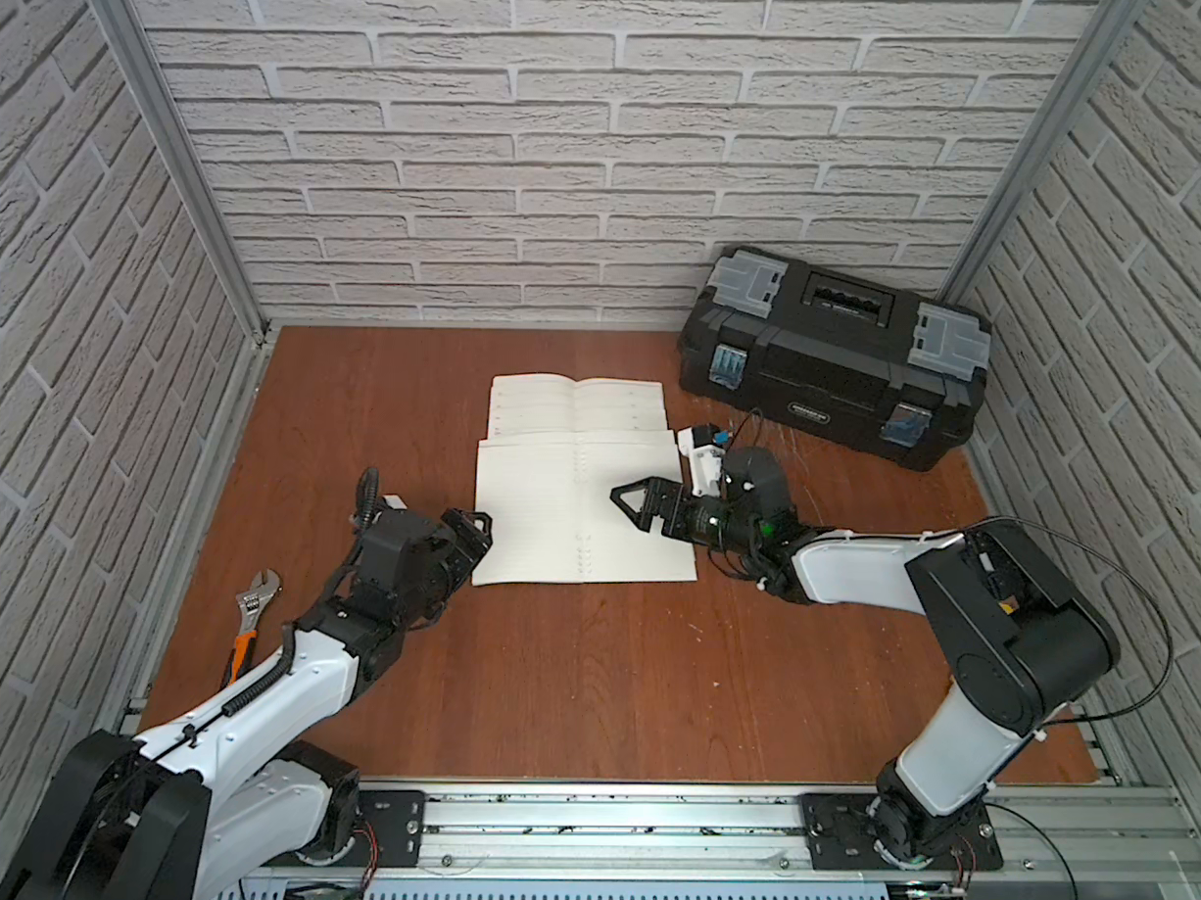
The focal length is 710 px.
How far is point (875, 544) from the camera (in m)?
0.617
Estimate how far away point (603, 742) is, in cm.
81.5
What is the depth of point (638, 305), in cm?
123.7
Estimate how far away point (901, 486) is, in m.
1.045
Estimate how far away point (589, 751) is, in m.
0.810
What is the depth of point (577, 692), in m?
0.848
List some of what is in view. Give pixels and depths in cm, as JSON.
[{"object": "black grey toolbox", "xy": [881, 372], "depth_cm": 95.7}, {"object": "aluminium base rail", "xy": [770, 821], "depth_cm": 77.1}]
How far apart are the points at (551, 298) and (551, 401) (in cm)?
21.1
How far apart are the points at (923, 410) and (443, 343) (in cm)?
73.7
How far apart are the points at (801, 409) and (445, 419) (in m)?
0.538
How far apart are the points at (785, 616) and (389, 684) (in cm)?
50.2
